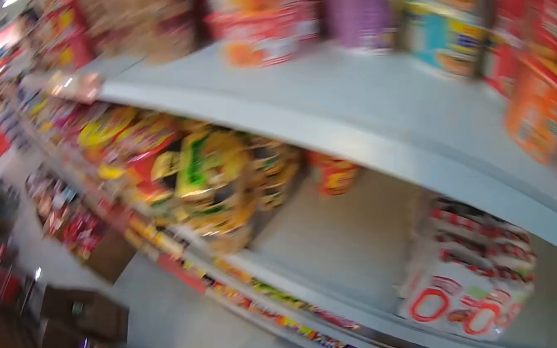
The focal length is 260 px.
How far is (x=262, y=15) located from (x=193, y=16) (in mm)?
181

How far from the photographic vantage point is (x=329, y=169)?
582 mm

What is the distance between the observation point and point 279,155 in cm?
50.6

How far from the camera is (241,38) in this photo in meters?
0.308

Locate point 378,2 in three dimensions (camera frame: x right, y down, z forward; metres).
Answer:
(0.161, -0.262, 0.305)

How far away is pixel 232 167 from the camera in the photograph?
369 millimetres

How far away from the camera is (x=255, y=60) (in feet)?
1.147

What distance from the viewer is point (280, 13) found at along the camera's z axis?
0.296m

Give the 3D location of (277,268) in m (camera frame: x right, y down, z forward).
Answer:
(0.000, 0.188, 0.489)

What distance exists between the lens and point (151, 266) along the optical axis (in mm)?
1407

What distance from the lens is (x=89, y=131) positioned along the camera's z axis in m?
0.485

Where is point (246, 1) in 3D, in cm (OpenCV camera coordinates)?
(-3.5, -22.3, 27.3)

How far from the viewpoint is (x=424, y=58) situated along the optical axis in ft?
1.092
